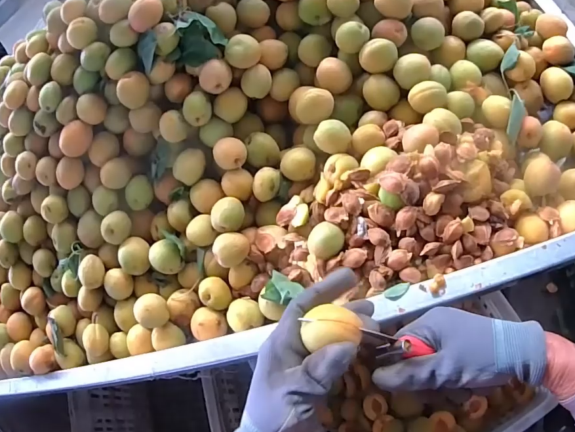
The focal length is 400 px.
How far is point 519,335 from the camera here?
248 mm

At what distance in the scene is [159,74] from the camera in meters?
0.43

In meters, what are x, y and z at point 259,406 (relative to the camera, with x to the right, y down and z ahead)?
(-0.025, 0.133, 0.263)

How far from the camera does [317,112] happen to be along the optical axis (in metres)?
0.42

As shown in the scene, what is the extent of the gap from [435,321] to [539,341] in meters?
0.08

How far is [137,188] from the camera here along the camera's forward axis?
19.00 inches

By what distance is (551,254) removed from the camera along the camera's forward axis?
314 mm

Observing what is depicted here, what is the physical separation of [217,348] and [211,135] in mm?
242

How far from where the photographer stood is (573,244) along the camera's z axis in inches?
12.20

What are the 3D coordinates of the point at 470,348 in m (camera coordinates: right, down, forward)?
(0.129, 0.096, 0.257)

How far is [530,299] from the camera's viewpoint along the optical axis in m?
0.70

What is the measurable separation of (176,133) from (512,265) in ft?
1.25

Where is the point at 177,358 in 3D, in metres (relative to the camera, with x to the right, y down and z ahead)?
(-0.124, 0.149, 0.408)

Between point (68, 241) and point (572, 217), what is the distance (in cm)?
59.7

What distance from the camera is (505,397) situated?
505mm

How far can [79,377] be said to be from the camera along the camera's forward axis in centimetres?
44.4
